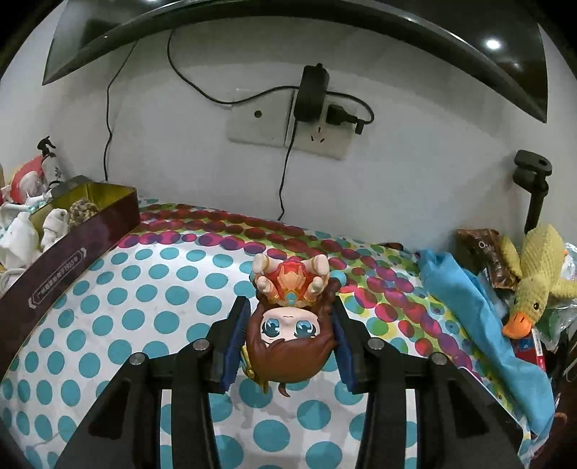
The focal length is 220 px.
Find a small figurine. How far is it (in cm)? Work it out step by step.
Location: (289, 324)
Edge pixels: (248, 320), (332, 328)
Apparent size = √((332 − 248)² + (328 − 320)²) = 84 px
Actual size ≈ 3.8 cm
Depth = focal length × actual size / apparent size = 220 × 3.8 / 84 = 10.0 cm
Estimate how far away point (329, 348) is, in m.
0.087
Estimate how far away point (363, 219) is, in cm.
32.9
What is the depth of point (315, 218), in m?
0.340
